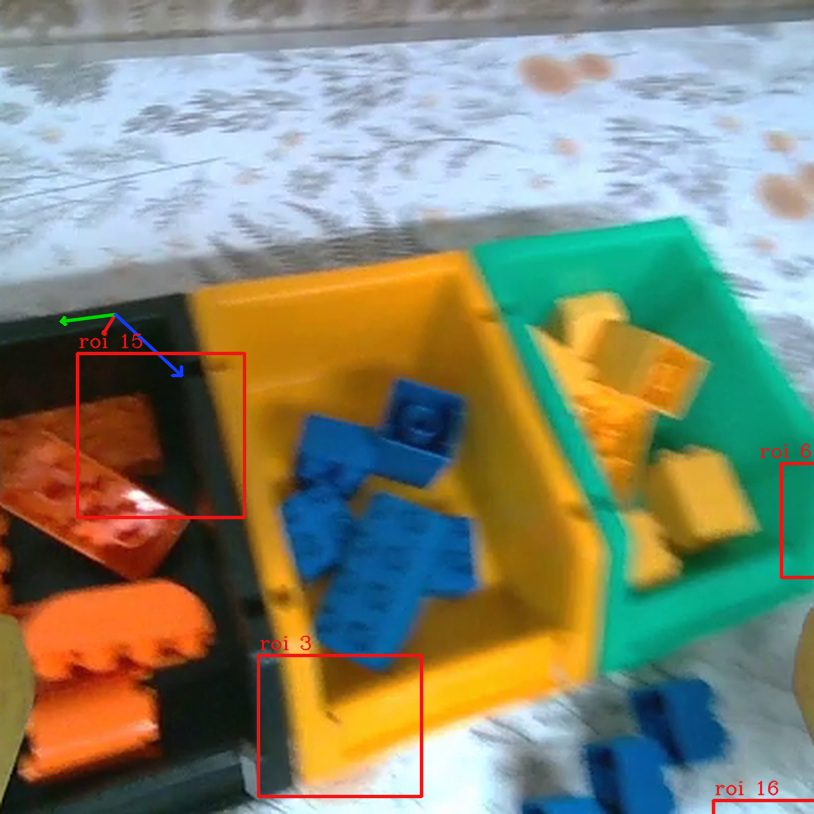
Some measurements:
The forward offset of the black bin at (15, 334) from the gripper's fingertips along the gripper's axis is 183 millimeters.
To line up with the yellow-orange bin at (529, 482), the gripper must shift right.
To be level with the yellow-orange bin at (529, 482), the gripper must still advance 185 millimeters.
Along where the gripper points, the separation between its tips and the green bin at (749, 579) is 186 millimeters.
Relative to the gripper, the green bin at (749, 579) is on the right.
